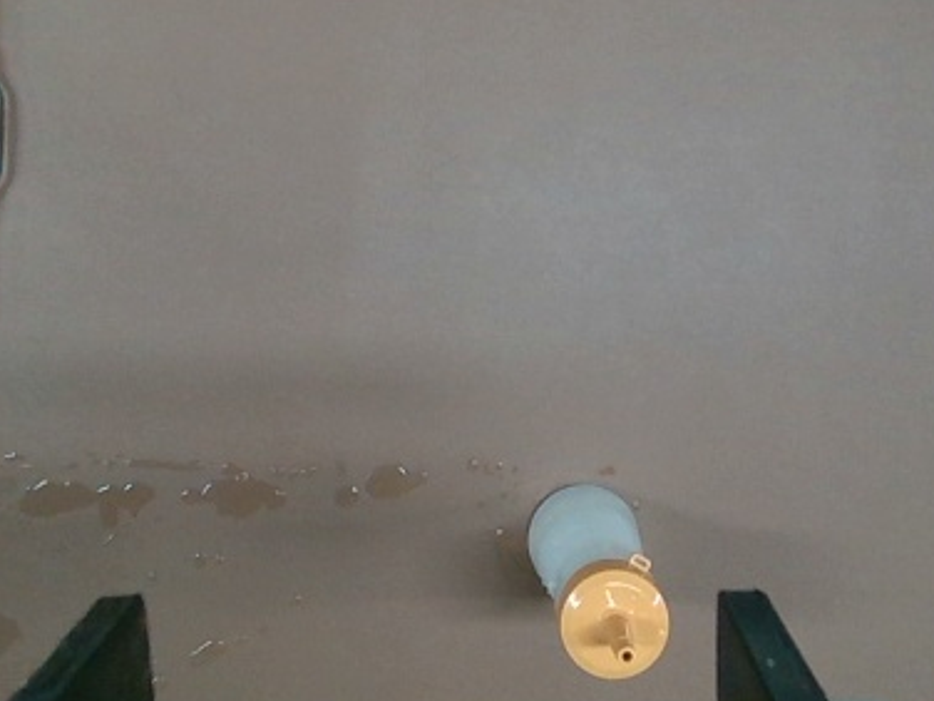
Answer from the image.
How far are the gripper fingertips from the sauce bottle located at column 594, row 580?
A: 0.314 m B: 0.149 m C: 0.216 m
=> A: 0.314 m
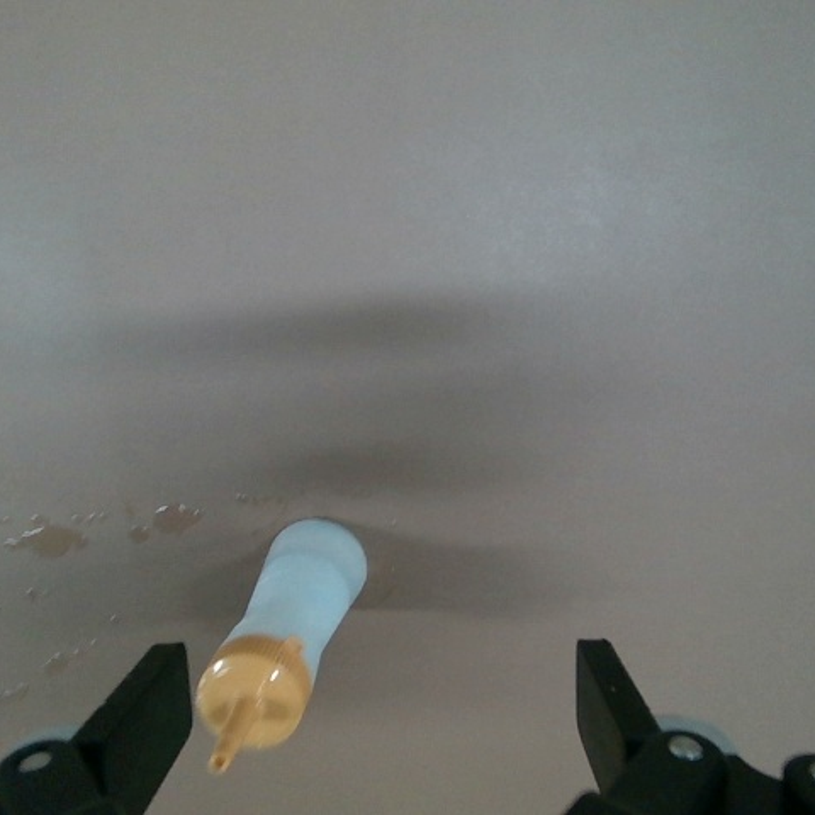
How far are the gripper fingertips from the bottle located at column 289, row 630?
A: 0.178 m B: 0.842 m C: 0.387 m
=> A: 0.178 m
